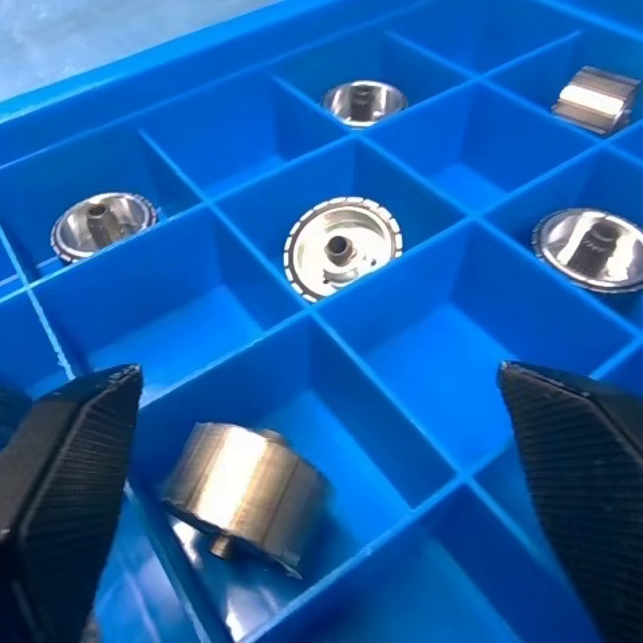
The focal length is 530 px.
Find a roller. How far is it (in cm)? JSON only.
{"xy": [244, 494], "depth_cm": 11.5}
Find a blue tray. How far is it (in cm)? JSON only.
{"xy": [402, 354], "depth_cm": 16.7}
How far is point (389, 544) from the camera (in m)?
0.100
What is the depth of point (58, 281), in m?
0.147
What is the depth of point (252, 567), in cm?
13.0
